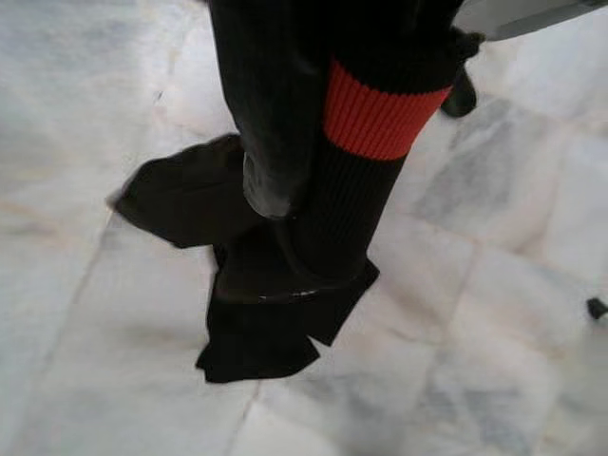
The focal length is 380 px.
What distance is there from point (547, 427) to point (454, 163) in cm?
51.8

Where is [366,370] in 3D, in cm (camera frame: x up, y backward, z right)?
(-22.7, -63.7, 10.7)

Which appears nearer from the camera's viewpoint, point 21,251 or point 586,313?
point 21,251

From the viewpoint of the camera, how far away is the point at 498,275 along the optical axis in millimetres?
659

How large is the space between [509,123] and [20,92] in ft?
2.56

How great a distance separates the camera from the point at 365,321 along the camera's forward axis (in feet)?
2.08

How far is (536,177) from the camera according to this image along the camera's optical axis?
2.164ft

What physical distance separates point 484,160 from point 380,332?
1.131 ft

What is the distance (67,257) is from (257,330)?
1.019 feet

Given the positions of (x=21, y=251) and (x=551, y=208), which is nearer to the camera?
(x=21, y=251)

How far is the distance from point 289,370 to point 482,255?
383mm

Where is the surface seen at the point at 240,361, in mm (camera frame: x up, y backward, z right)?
(-204, -612, -100)

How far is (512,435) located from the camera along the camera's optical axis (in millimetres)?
685

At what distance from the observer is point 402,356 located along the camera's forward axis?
644 mm

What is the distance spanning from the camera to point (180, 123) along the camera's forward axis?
0.58 meters

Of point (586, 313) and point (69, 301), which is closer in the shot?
point (69, 301)

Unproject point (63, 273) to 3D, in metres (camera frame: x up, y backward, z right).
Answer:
(-0.058, -0.575, -0.364)

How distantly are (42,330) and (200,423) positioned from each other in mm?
284

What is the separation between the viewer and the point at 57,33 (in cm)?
55.5

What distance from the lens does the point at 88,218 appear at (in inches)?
22.66

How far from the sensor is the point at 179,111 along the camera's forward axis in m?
0.58
